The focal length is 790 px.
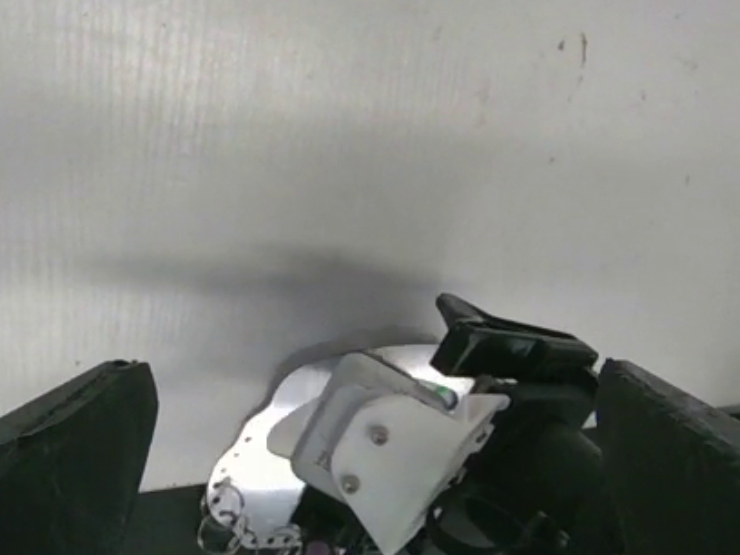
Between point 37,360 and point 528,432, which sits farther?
point 37,360

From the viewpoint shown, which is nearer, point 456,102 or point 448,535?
point 448,535

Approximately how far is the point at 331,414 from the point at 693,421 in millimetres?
163

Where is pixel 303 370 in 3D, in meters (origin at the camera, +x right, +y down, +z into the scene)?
(-0.033, 0.047, 0.399)

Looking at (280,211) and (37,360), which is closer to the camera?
(37,360)

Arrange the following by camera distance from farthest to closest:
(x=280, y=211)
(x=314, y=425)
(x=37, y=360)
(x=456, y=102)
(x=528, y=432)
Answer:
(x=456, y=102)
(x=280, y=211)
(x=37, y=360)
(x=528, y=432)
(x=314, y=425)

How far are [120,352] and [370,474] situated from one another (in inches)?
5.91

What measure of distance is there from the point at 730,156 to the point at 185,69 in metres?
0.360

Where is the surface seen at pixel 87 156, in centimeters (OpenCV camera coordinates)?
(-11.4, -4.9, 32.0)

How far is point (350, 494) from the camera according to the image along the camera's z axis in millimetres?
255

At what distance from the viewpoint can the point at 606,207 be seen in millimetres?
469

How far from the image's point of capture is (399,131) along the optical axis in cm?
38.6

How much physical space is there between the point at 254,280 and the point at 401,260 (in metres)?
0.080

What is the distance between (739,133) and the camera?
50.6cm

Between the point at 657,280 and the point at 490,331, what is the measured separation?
252 millimetres

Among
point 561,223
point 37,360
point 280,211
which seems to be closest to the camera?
point 37,360

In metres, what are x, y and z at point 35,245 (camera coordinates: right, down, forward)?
(-0.136, -0.013, 0.320)

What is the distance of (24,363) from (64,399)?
9.32 inches

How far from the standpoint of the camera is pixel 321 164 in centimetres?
37.1

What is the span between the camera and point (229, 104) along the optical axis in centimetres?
34.1

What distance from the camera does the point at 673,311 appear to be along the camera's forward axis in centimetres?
52.7

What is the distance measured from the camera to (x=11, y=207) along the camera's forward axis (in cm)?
31.2

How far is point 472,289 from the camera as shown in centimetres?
43.7
